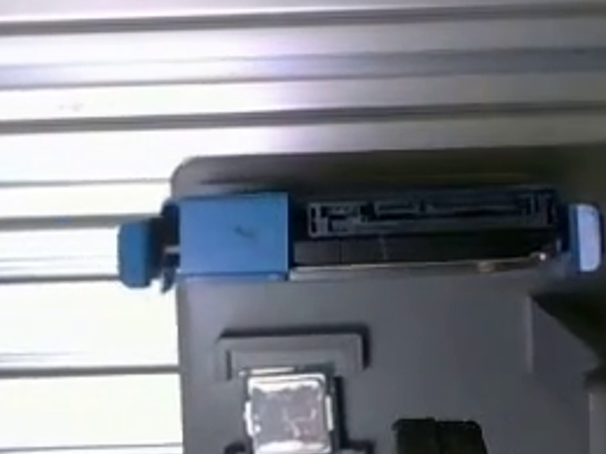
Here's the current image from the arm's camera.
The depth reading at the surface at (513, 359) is 37.2cm.
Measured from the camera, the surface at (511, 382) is 37.2cm away.
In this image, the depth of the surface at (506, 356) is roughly 37.2cm.
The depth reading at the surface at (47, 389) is 39.3cm.
